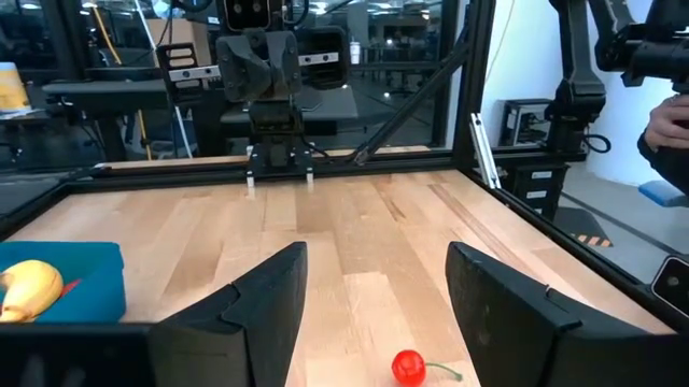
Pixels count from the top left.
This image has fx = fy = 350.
Is the target, the yellow banana near [32, 280], left or right of where the fingers are? -> left
What planar nudge makes the fingers point straight at the small red round toy fruit near [407, 363], in centimetres? -> 3.3 right; 14.7 down
How much farther forward along the tool axis is the yellow banana near [32, 280] than the fingertips, in centimetres? -> 15.0
